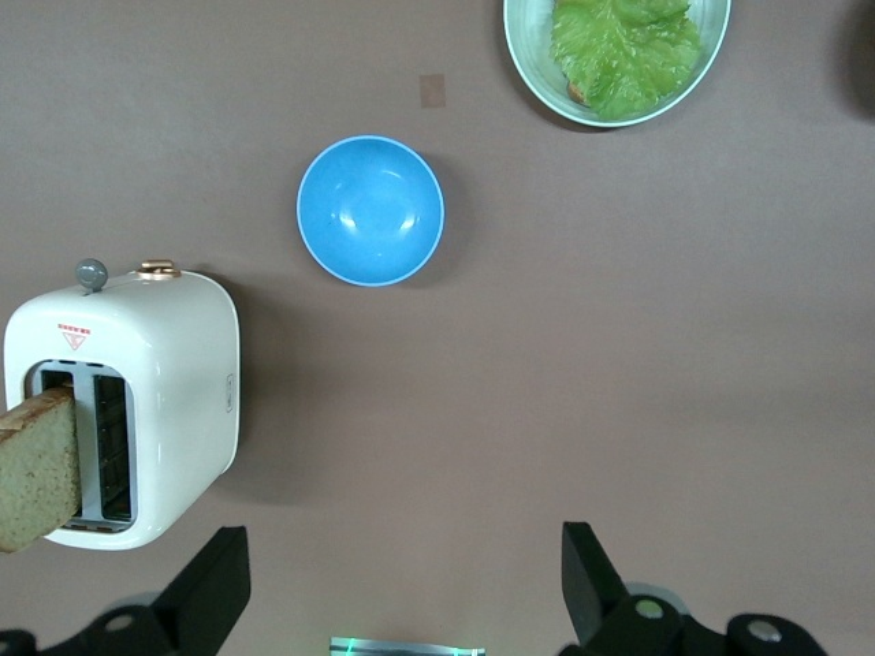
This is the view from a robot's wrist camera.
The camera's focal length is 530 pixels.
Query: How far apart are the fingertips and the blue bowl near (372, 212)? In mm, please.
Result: 406 mm
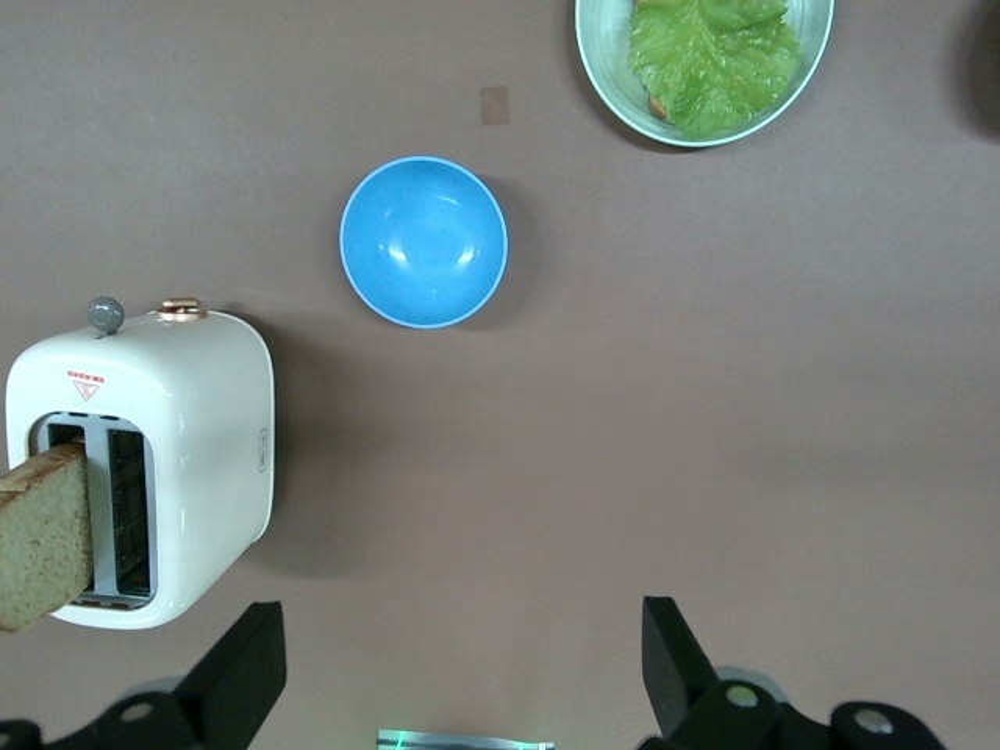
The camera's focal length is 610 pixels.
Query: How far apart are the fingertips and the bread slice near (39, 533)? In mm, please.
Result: 379 mm
